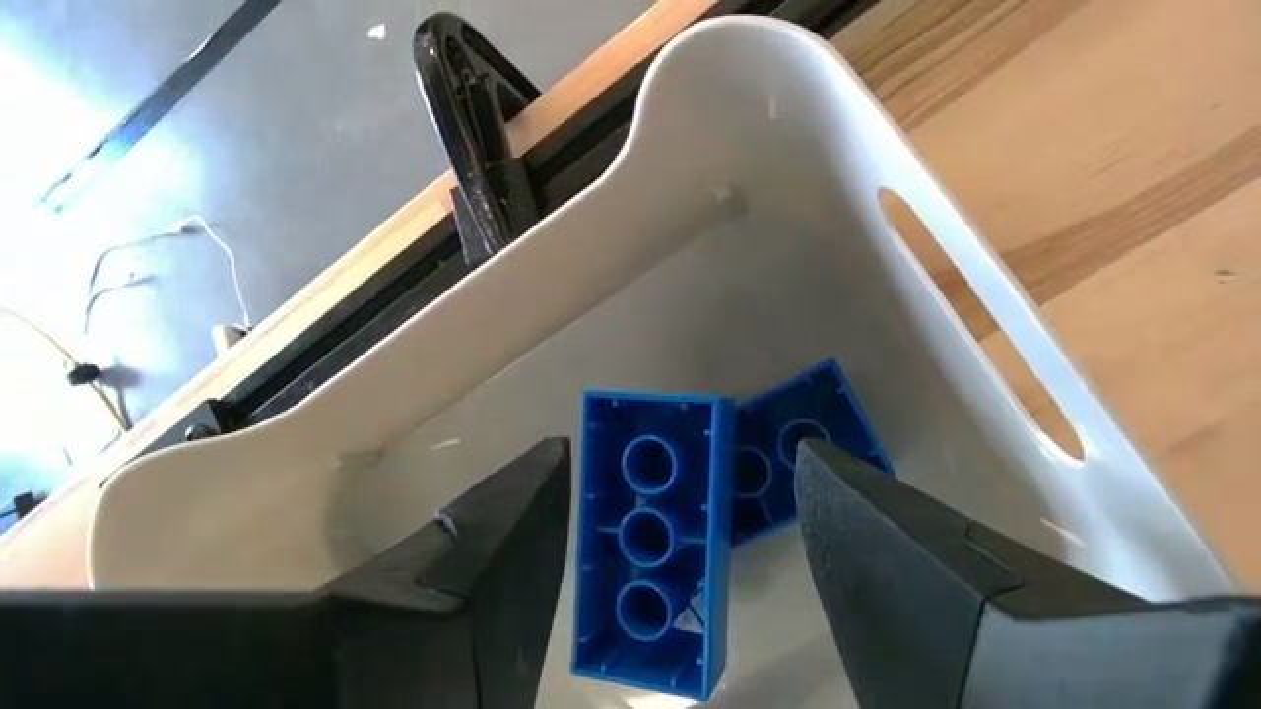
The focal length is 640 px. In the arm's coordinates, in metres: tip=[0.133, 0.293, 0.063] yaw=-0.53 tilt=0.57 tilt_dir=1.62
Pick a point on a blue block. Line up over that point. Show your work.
Blue block: pixel (651, 542)
Going straight down, the gripper lands at: (730, 463)
Gap right in the image: about -0.018 m
Gap up in the image: about -0.017 m
Image right, in the arm's axes = (cos(yaw), sin(yaw)) = (cos(-0.53), sin(-0.53)) = (0.863, -0.506)
Image up, in the arm's axes = (-sin(yaw), cos(yaw)) = (0.506, 0.863)
Move = gap right * image right + gap up * image up = -0.018 * (0.863, -0.506) + (-0.017) * (0.506, 0.863) = (-0.024, -0.006) m
Target = tip + move = (0.133, 0.293) + (-0.024, -0.006) = (0.109, 0.287) m
Distance to move = sqrt((-0.024)^2 + (-0.006)^2) = 0.025 m
Lined up before the move (within 0.02 m)? 0.025 >= 0.02, so no
